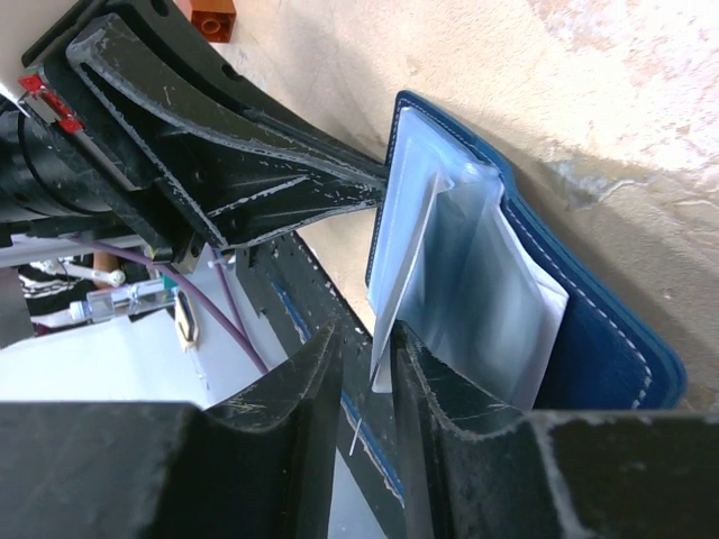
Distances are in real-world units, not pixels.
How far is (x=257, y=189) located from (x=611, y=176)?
134mm

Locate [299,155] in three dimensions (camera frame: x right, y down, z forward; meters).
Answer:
(-0.027, -0.048, 0.175)

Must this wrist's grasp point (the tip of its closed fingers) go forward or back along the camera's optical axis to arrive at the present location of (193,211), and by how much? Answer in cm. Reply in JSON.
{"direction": "forward", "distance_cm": 3.6}

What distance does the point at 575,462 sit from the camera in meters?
0.03

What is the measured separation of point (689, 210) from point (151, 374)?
2918 mm

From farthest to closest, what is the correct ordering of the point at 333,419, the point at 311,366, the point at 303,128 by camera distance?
the point at 303,128 > the point at 333,419 > the point at 311,366

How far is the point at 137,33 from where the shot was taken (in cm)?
15.4

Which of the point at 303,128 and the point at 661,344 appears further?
the point at 303,128

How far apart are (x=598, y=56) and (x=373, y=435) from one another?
22.9cm

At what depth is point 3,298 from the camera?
107.4 cm

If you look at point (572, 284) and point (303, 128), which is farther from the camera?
point (303, 128)

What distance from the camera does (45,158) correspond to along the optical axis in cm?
17.5

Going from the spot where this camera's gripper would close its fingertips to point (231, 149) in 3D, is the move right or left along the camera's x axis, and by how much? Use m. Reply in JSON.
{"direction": "left", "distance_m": 0.053}

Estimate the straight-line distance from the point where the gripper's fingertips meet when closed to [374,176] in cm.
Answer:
7.1

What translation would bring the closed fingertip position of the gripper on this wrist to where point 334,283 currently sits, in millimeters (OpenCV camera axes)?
(-20, -13, 133)

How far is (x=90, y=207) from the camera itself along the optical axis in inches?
7.67

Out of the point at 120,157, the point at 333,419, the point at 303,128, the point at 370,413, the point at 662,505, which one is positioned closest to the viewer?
the point at 662,505

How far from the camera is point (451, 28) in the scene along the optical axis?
156 millimetres

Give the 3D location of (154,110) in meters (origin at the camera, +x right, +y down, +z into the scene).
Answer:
(-0.072, -0.056, 0.148)

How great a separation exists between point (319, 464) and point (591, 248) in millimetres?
97

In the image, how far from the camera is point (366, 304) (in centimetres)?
25.3

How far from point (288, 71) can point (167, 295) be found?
0.70 meters

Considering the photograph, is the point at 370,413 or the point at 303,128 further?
the point at 370,413

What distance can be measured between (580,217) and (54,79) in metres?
0.16

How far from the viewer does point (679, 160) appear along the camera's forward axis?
0.347 feet

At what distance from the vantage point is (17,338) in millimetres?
1124

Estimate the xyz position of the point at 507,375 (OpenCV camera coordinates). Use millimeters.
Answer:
(39, 28, 123)
